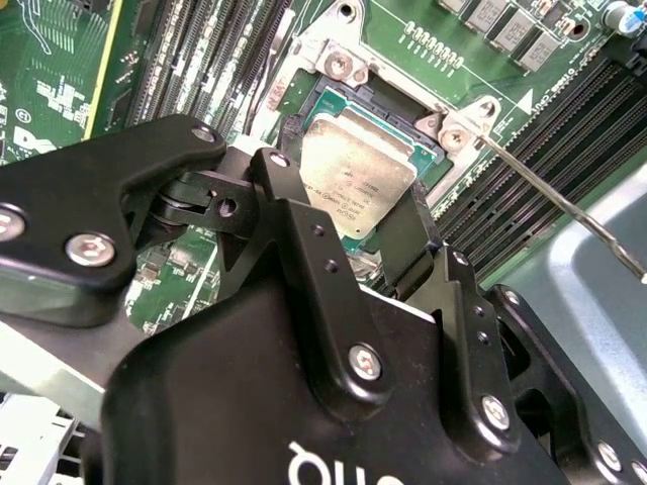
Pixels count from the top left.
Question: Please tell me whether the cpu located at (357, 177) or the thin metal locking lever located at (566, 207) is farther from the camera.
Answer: the cpu

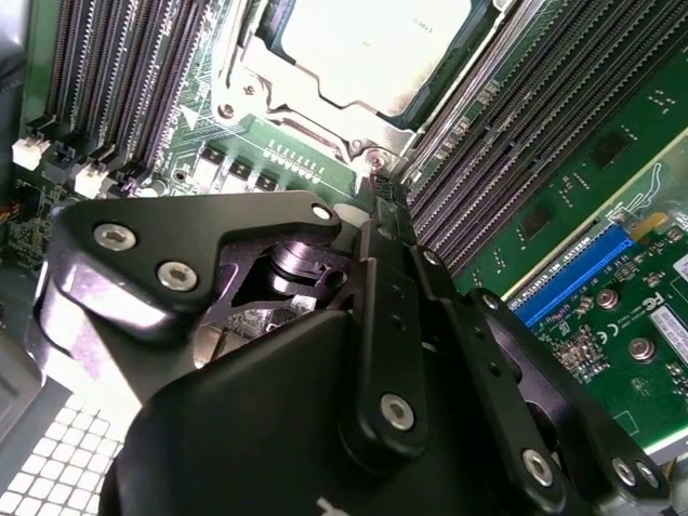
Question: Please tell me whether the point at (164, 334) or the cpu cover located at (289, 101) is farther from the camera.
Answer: the cpu cover located at (289, 101)

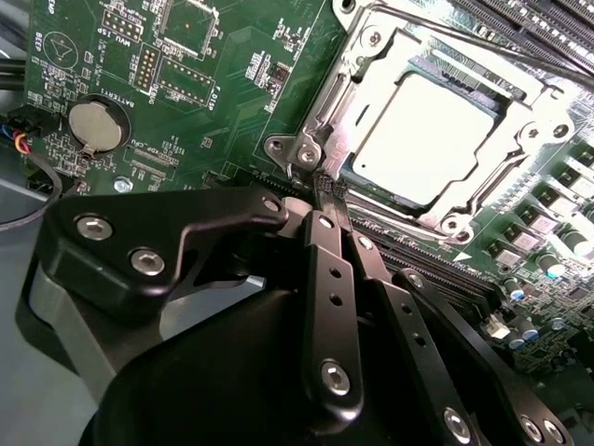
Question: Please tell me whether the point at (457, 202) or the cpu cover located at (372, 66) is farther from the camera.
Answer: the point at (457, 202)

